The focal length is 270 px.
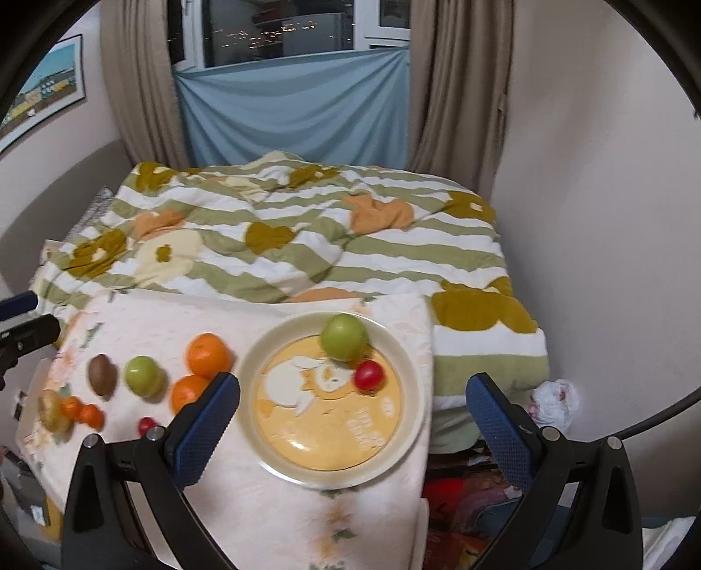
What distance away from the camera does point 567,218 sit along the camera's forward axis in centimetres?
55.3

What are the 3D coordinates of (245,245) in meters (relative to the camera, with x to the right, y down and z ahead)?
(-0.306, -0.158, 0.728)

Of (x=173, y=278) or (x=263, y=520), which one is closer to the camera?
(x=263, y=520)

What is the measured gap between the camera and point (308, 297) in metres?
0.59

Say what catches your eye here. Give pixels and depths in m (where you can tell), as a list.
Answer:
- green apple (345, 336): 0.276 m
- wall (614, 220)
- green-striped flowered quilt (307, 246): 0.658 m
- yellowish fruit (53, 411)
- small red fruit (369, 375): 0.270 m
- plastic bag (555, 402): 0.492 m

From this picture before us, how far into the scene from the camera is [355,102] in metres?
1.10

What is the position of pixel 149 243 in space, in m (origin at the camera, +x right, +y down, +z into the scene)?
(-0.698, -0.196, 0.725)

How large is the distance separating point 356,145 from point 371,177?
41.4 cm

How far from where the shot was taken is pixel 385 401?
0.27m

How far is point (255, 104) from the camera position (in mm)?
1105

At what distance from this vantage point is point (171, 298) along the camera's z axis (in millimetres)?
384

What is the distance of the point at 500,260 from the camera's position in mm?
687

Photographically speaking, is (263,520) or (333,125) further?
(333,125)

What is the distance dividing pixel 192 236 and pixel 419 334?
75.3cm

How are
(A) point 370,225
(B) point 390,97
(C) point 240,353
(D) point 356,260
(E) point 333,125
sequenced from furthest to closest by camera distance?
(E) point 333,125, (B) point 390,97, (A) point 370,225, (D) point 356,260, (C) point 240,353

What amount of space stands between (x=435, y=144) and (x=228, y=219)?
97.3cm

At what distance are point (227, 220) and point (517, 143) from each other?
1133mm

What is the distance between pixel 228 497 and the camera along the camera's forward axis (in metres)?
0.20
